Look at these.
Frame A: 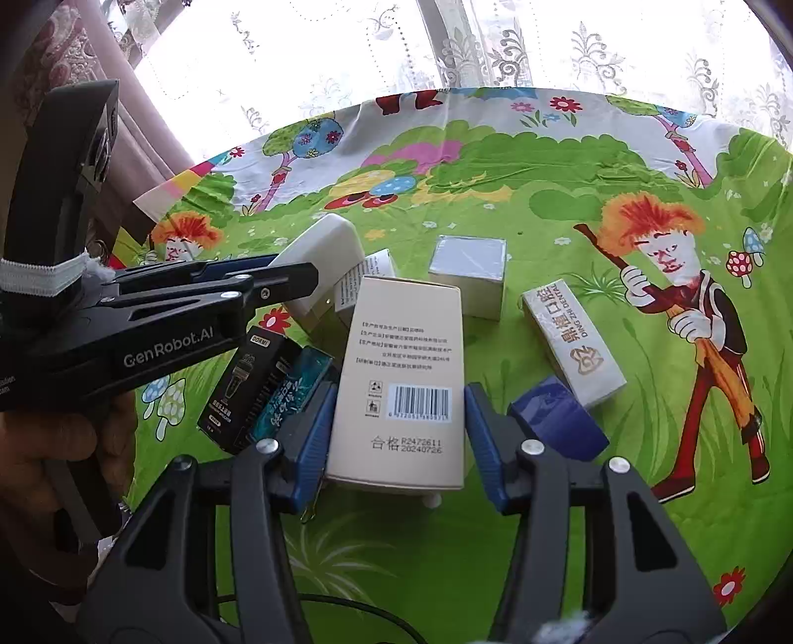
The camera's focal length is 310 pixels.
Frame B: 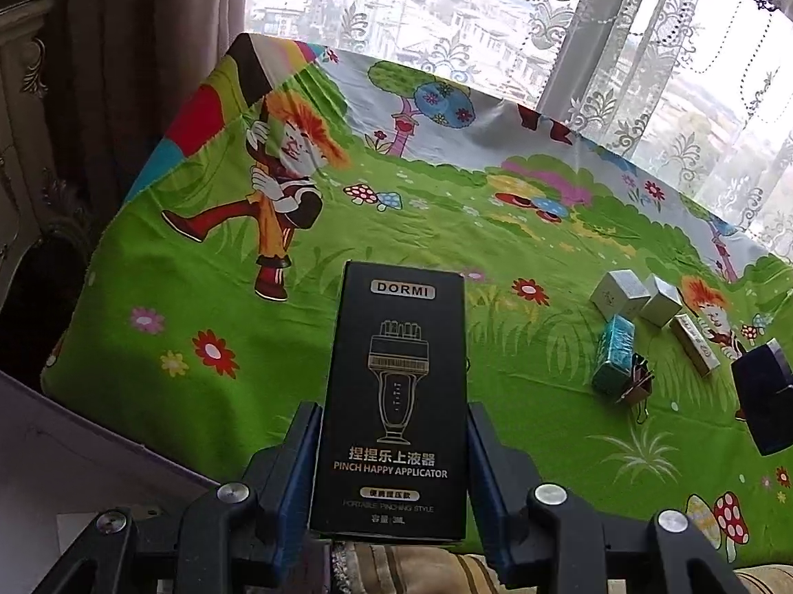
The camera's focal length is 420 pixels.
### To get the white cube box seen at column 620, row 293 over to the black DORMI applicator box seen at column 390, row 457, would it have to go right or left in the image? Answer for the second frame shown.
left

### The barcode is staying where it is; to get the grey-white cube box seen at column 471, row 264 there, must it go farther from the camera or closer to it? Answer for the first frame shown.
closer

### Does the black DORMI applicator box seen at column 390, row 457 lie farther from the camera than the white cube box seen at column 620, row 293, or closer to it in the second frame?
closer

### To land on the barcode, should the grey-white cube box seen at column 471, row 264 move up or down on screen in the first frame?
down

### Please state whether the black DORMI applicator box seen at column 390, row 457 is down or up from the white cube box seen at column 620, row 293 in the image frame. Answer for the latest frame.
down

